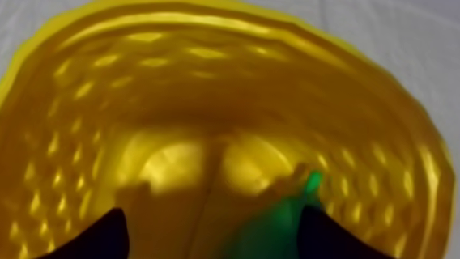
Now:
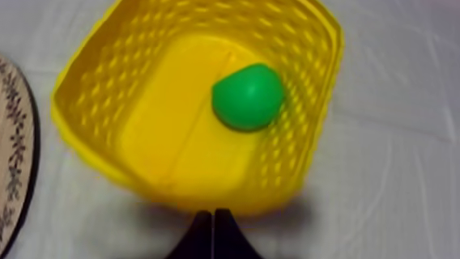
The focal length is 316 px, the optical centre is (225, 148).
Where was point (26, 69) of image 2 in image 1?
out of view
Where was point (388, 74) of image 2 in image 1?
[459, 128]
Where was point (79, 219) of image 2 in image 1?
out of view
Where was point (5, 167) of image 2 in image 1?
out of view
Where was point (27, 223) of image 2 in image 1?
out of view
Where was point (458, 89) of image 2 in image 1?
out of view
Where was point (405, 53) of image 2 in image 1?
out of view
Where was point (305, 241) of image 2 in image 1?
out of view
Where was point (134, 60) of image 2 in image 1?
[60, 213]
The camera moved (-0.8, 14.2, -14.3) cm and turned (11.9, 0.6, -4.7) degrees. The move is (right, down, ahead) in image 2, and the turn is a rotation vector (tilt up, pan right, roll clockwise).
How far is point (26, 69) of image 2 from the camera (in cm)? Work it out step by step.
Match in image 1: out of view, so can't triangulate
Estimated depth ~ 30.8 cm
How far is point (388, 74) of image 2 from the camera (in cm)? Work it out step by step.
Match in image 1: (459, 128)
Lens distortion: too large to triangulate
Estimated depth ~ 36.4 cm
